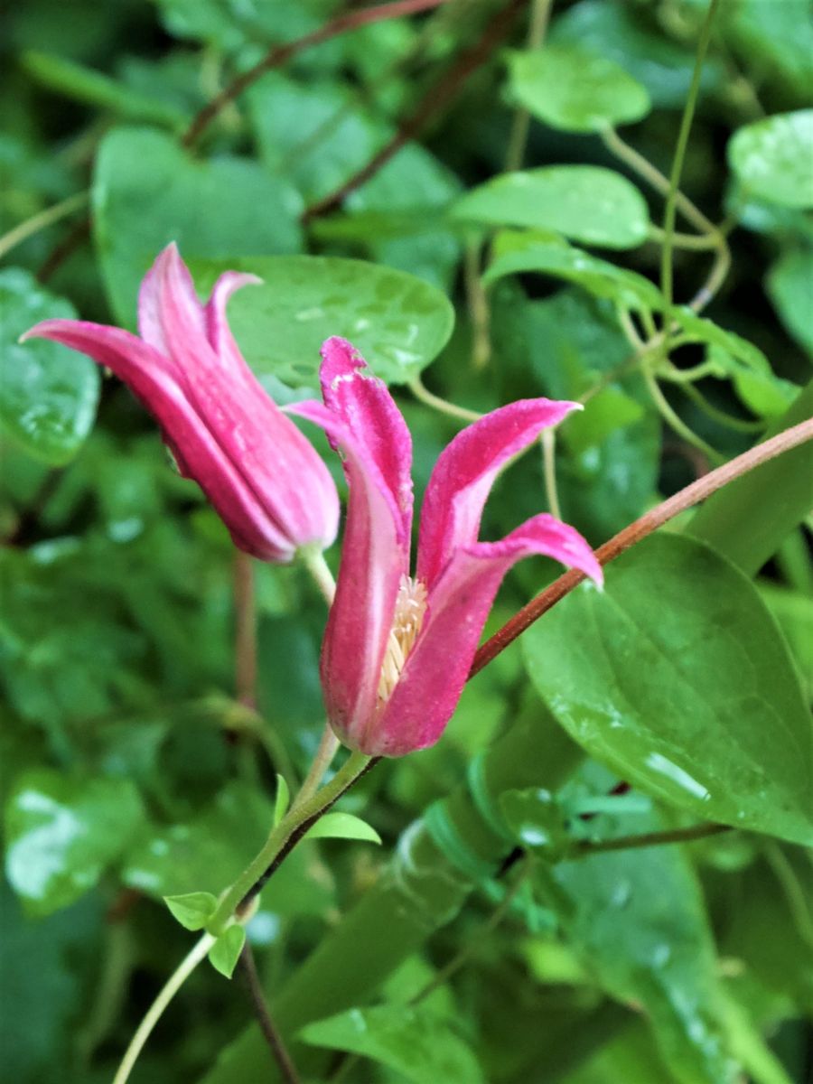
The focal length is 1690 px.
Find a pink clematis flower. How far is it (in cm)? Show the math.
Position in the image: (455, 569)
Edge pixels: (361, 358), (397, 754)
Span in pixels = √((397 - 361)² + (754 - 358)²) = 398 px
True span ≈ 4.8 cm
Distance = focal length × true span / span in pixels = 1690 × 4.8 / 398 = 20.4 cm
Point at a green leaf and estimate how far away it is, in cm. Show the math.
Position in the image: (331, 310)
Edge pixels: (197, 284), (451, 330)
Span in pixels = √((451 - 197)² + (330 - 284)²) = 258 px
True span ≈ 4.2 cm
Distance = focal length × true span / span in pixels = 1690 × 4.2 / 258 = 27.5 cm
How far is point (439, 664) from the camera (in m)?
0.202
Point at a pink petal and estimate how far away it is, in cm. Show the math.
Position in the image: (359, 581)
Edge pixels: (353, 432), (357, 747)
Span in pixels = √((357 - 353)² + (747 - 432)²) = 315 px
True span ≈ 3.8 cm
Distance = focal length × true span / span in pixels = 1690 × 3.8 / 315 = 20.4 cm
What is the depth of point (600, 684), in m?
0.243
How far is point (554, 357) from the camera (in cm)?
33.8
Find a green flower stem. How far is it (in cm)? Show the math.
Position in the image: (285, 841)
Edge pixels: (207, 928), (363, 754)
Span in pixels = √((363 - 207)² + (928 - 754)²) = 234 px
True span ≈ 3.0 cm
Distance = focal length × true span / span in pixels = 1690 × 3.0 / 234 = 21.7 cm
